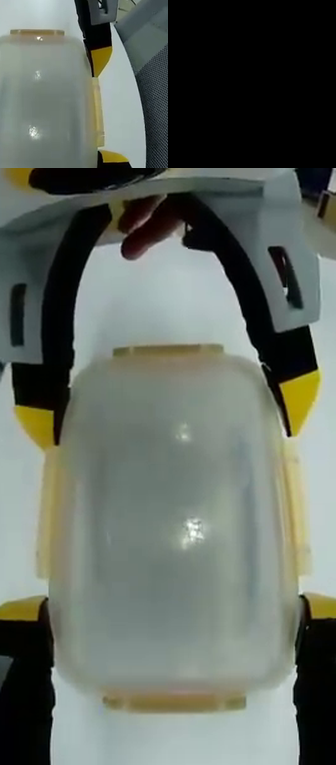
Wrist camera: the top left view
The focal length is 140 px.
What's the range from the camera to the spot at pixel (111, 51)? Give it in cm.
roughly 12.2 centimetres
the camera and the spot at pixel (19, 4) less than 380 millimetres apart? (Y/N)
Y
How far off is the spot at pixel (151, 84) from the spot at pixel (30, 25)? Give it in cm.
roughly 27.1 centimetres
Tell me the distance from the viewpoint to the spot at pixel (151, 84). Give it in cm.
roughly 25.7 centimetres
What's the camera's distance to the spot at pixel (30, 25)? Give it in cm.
roughly 23.5 centimetres
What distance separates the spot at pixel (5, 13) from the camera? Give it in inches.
roughly 9.3 inches
